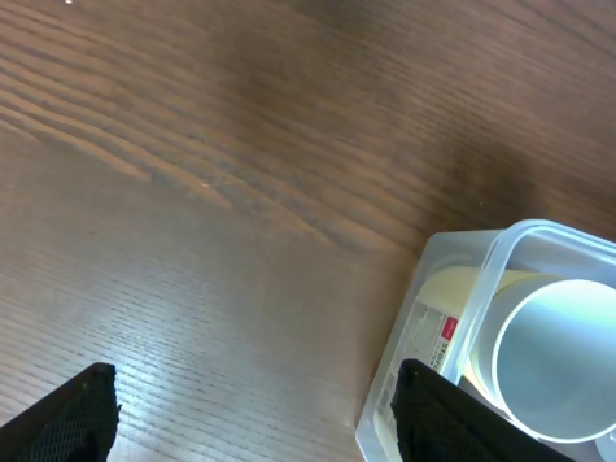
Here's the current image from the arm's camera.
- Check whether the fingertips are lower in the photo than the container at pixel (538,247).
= yes
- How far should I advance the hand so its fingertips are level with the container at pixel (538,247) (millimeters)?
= 119
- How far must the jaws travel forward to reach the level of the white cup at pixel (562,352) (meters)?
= 0.108
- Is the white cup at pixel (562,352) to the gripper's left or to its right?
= right
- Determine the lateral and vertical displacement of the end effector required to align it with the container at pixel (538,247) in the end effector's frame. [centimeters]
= 15.0 to the right / 2.7 down
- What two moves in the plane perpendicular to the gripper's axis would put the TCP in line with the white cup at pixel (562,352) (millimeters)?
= 175 to the right / 88 down
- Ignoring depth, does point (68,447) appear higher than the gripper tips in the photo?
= no
